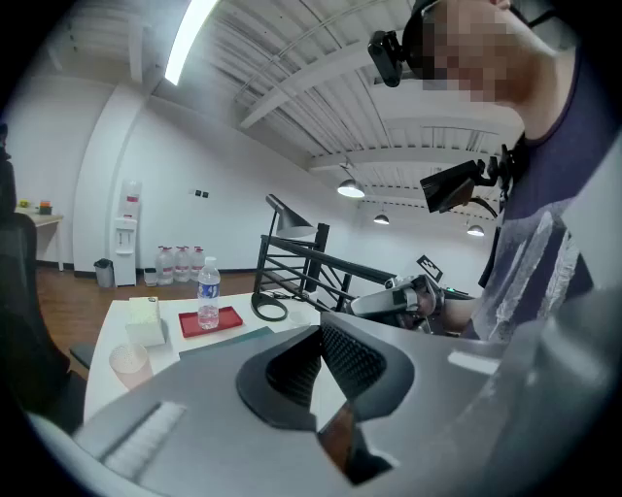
- Which is the far one, the surface at (230, 267) or the surface at (242, 293)?
- the surface at (230, 267)
- the depth at the surface at (282, 323)?
- about 0.53 metres
- What is the depth value of the surface at (397, 249)?
- about 4.17 metres
